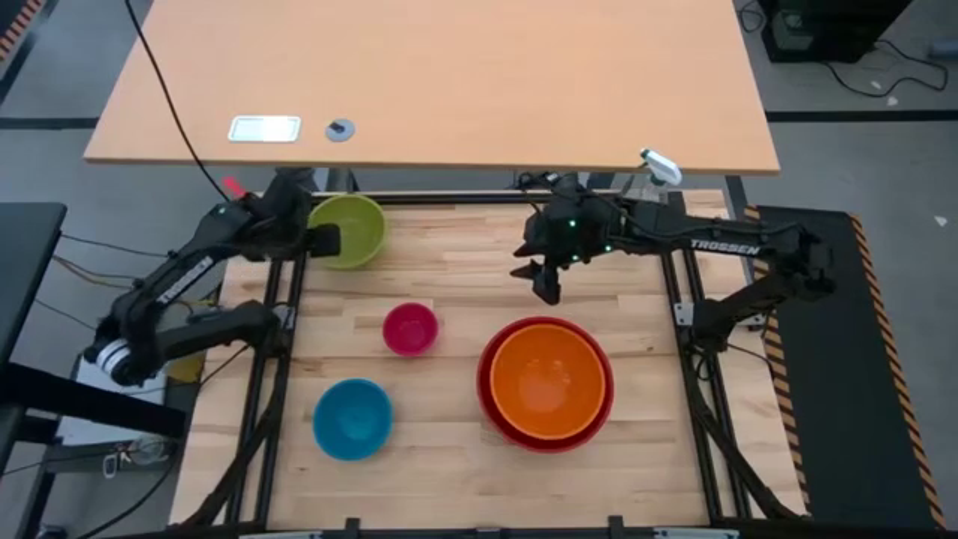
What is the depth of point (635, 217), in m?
0.69
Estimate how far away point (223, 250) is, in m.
0.72
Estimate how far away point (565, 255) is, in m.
0.77
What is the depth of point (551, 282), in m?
0.77
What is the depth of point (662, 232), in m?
0.67
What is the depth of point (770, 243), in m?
0.65
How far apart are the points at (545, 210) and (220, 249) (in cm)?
52.4
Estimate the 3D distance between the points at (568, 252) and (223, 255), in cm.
53.6
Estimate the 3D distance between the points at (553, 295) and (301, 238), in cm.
47.8
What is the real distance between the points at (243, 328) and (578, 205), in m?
0.64
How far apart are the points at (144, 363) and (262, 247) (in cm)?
23.6
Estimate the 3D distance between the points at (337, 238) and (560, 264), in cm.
41.5
